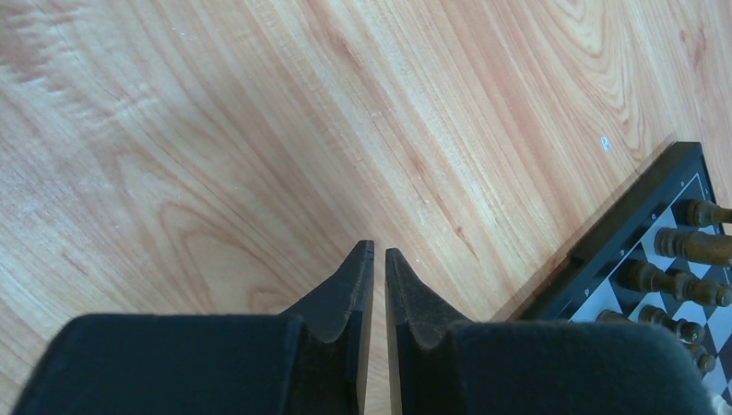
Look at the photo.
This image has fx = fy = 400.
**Question:** Which is at less depth: the spot at <299, 278> or the spot at <611, 9>?
Options: the spot at <611, 9> | the spot at <299, 278>
**Answer:** the spot at <299, 278>

**Question:** From this vantage point, how far off is the spot at <154, 39>?
Options: 10.4 inches | 7.1 inches | 15.0 inches | 4.9 inches
**Answer:** 4.9 inches

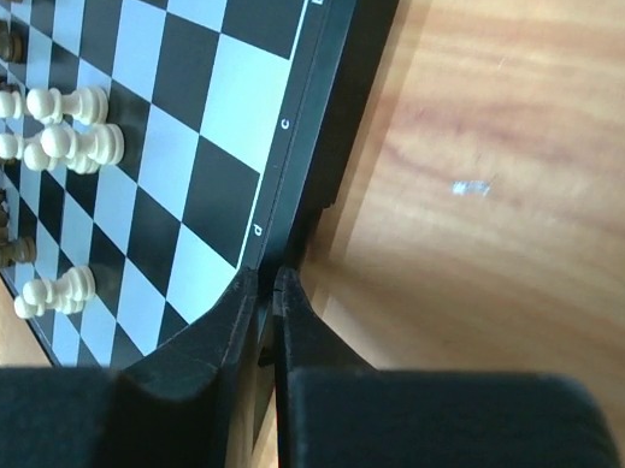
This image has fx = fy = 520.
**Question:** Which is at less depth: the spot at <33, 461> or the spot at <233, 404>?
Options: the spot at <33, 461> | the spot at <233, 404>
**Answer:** the spot at <33, 461>

**Question:** From this vantage point, how far off is the spot at <496, 66>?
Options: 4.4 inches | 8.6 inches | 2.2 inches | 1.1 inches
**Answer:** 4.4 inches

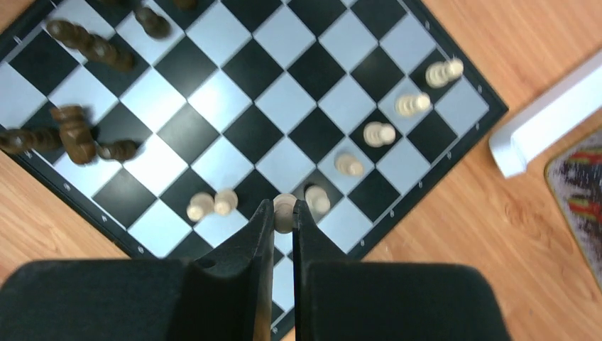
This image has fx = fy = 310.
**Question:** Which is at less depth: the spot at <475, 252> or the spot at <251, 53>?
Options: the spot at <475, 252> | the spot at <251, 53>
**Answer:** the spot at <251, 53>

**Question:** From this vantage point, how far off is the spot at <67, 79>?
Options: 1.9 inches | 3.8 inches | 7.8 inches
**Answer:** 7.8 inches

